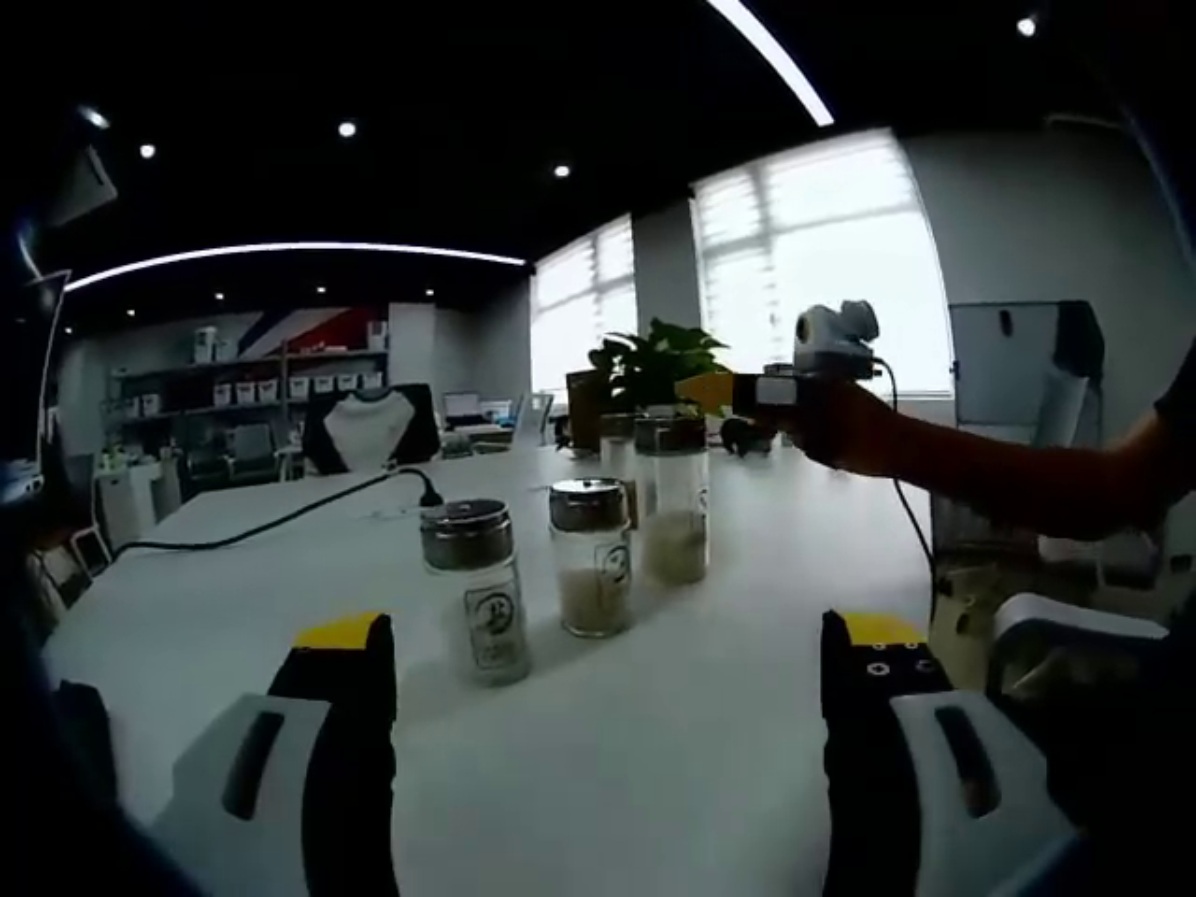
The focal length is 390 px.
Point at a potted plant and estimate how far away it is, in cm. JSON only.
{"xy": [654, 367], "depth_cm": 101.2}
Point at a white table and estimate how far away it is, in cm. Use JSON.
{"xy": [619, 748], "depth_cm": 12.2}
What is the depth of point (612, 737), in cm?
12.9
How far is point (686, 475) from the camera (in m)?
0.269
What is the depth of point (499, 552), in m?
0.165
